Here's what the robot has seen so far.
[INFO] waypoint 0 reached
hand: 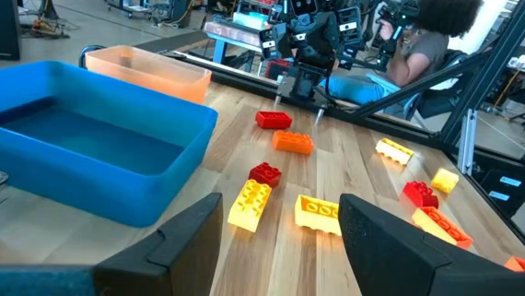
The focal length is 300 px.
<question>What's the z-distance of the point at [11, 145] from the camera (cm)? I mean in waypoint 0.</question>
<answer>24.9 cm</answer>
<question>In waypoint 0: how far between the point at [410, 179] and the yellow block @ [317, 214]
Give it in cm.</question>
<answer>28.0 cm</answer>
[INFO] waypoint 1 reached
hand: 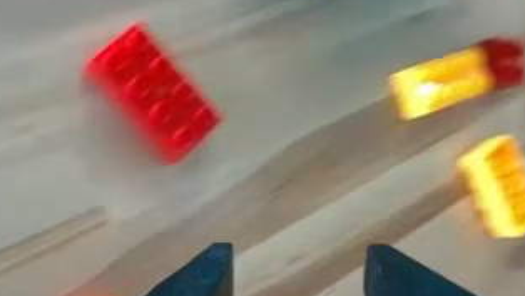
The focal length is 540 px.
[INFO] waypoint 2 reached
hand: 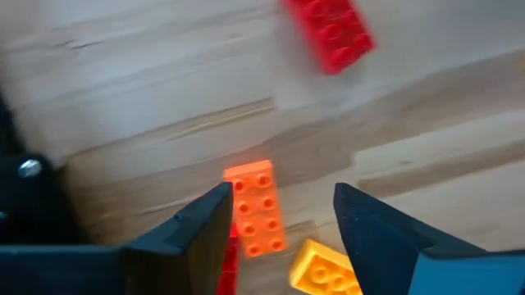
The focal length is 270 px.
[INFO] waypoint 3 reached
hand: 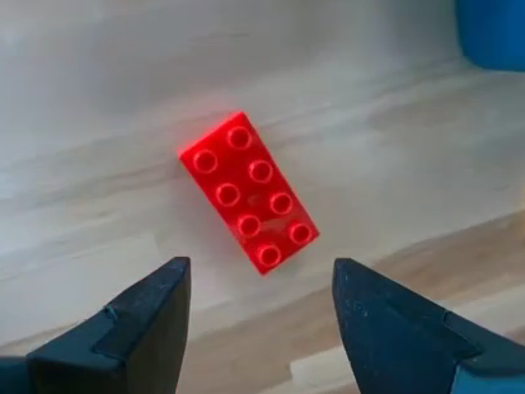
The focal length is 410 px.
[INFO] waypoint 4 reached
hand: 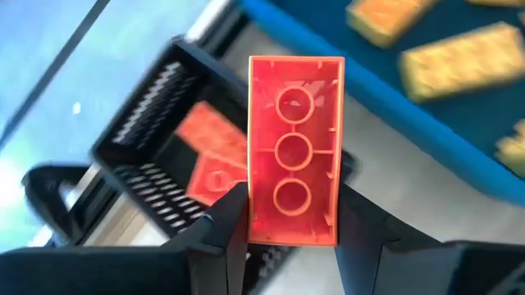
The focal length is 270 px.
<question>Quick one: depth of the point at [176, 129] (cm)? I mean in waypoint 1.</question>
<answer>26.6 cm</answer>
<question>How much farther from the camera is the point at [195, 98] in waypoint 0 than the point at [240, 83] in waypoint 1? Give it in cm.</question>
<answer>21.0 cm</answer>
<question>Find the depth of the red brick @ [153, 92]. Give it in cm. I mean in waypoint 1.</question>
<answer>26.4 cm</answer>
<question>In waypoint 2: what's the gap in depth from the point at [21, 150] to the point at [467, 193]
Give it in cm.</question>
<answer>4.3 cm</answer>
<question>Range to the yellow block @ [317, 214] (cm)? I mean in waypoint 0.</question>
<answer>33.2 cm</answer>
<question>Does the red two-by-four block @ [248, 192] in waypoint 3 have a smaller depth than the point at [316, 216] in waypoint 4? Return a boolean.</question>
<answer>false</answer>
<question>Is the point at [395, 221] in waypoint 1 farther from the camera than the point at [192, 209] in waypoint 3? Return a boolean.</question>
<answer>true</answer>
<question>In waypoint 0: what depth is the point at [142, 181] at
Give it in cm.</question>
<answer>24.2 cm</answer>
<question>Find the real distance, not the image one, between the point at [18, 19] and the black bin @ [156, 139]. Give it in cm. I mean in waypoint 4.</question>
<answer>155.7 cm</answer>
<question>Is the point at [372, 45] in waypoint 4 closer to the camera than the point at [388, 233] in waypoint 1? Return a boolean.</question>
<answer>true</answer>
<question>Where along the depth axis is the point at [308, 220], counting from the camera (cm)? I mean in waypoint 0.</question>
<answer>33.3 cm</answer>
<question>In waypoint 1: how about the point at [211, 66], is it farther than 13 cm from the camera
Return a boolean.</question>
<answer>true</answer>
